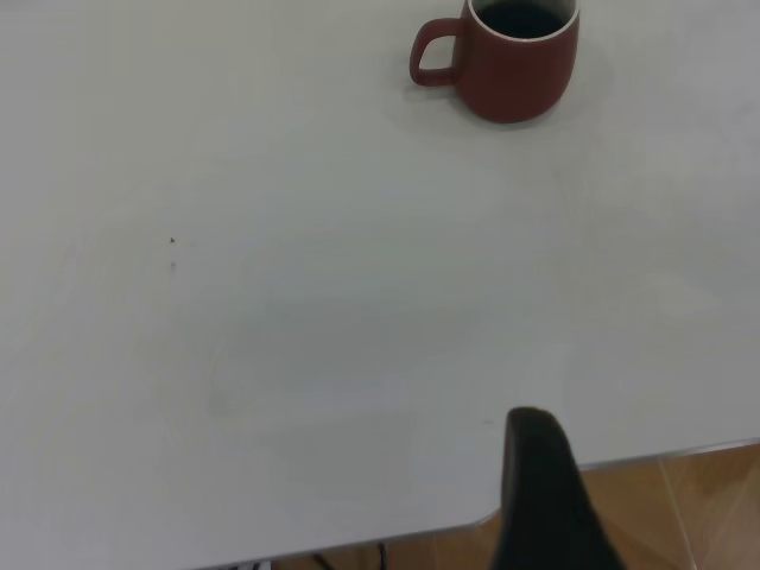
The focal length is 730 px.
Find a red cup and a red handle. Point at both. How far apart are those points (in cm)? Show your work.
Red cup: pixel (511, 80), depth: about 53.2 cm
Red handle: pixel (447, 26), depth: about 54.5 cm
Offset in the image plane: about 6.3 cm
Depth offset = 54.5 - 53.2 = 1.3 cm
Straight-line distance = sqrt(offset in the image plane^2 + depth offset^2) = sqrt(6.3^2 + 1.3^2) = 6.4 cm
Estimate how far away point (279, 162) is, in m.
0.57
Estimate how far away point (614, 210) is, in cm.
54.4
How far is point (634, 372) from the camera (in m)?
0.49
